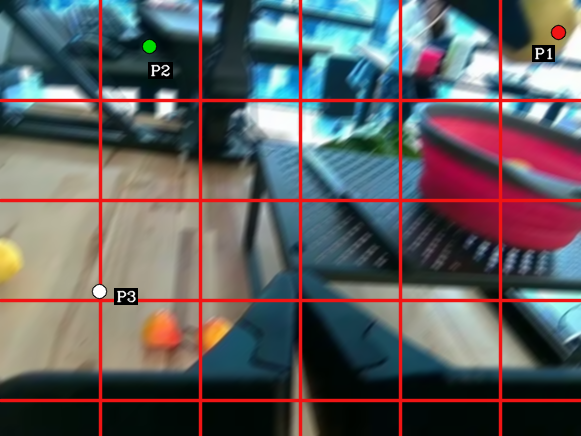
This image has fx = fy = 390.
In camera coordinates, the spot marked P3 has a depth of 15.3 inches.
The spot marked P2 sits 39.3 inches from the camera.
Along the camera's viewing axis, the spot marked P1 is 10.1 inches out.
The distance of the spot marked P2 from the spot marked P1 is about 38.4 inches.
